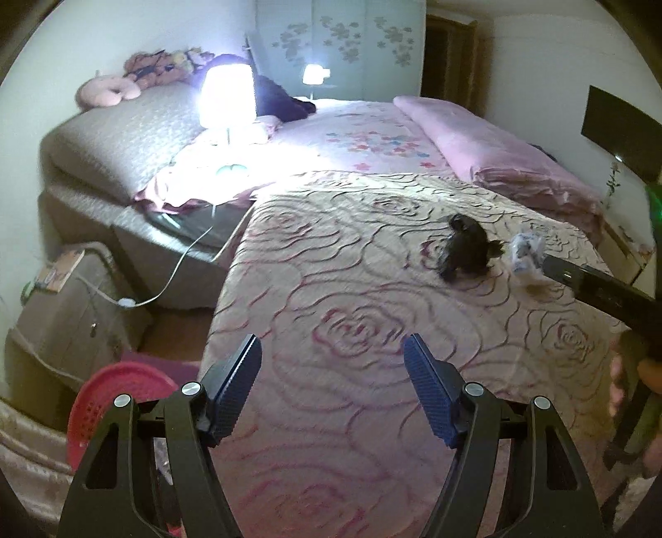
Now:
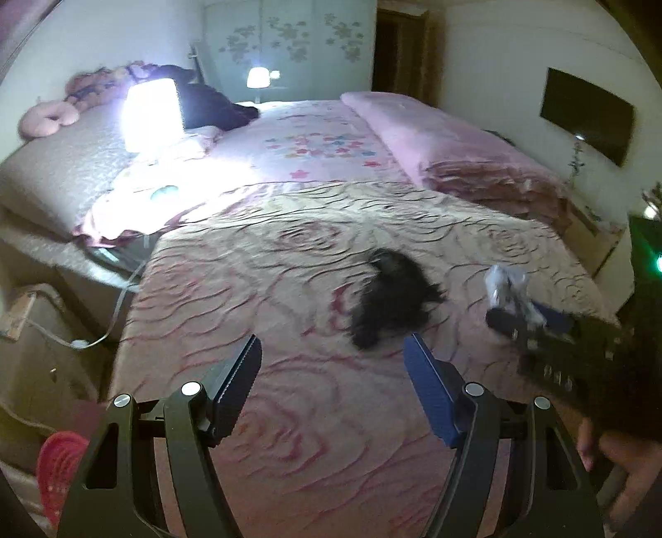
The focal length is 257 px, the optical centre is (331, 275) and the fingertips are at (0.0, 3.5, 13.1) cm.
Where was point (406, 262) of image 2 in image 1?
[477, 224]
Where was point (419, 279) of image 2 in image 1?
[486, 236]
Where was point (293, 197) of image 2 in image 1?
[374, 179]
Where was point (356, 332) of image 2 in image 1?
[443, 269]
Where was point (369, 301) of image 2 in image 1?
[450, 250]
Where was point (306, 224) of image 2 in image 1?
[393, 197]
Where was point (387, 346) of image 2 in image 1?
[463, 284]
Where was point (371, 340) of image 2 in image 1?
[452, 278]
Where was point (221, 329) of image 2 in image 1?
[336, 258]
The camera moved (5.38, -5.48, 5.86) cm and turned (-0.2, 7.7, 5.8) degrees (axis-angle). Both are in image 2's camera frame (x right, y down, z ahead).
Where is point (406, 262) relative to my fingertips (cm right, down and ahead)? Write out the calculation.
Match in image 1: (477, 224)
Lens distortion: too large to triangulate
Depth ≈ 17.6 cm
Right of the camera ≈ 5.3 cm
Down from the camera ≈ -1.0 cm
Offset = (right, down, depth) − fingertips = (5.3, -1.0, 17.6) − (0.0, 3.5, 13.1) = (5.3, -4.5, 4.5) cm
Between the fingers? no
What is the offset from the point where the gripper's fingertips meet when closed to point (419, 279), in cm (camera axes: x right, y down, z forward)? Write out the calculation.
Match in image 1: (486, 236)
Lens distortion: too large to triangulate
Depth ≈ 17.2 cm
Right of the camera ≈ 6.2 cm
Down from the camera ≈ 0.2 cm
Offset = (right, down, depth) − fingertips = (6.2, 0.2, 17.2) − (0.0, 3.5, 13.1) = (6.2, -3.3, 4.1) cm
Between the fingers? no
